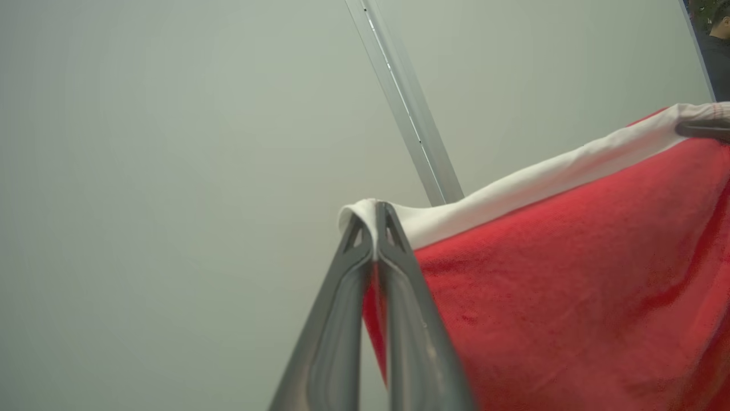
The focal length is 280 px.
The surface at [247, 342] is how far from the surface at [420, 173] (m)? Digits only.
0.425
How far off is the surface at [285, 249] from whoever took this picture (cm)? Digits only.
47.2
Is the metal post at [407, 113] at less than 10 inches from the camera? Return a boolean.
False
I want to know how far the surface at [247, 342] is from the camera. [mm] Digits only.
450
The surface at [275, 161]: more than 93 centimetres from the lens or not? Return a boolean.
False
